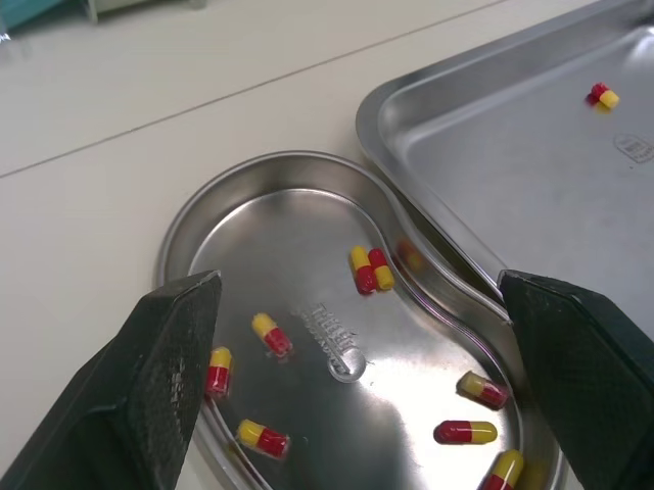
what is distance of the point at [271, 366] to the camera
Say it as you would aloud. one hundred fifty-one millimetres
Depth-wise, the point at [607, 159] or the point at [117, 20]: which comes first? the point at [607, 159]
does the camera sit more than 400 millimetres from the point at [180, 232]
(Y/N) N
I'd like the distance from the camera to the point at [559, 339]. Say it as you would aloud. seventy-seven millimetres
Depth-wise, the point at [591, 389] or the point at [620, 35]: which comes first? the point at [591, 389]
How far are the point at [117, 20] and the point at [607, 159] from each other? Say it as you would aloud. three hundred thirty-six millimetres
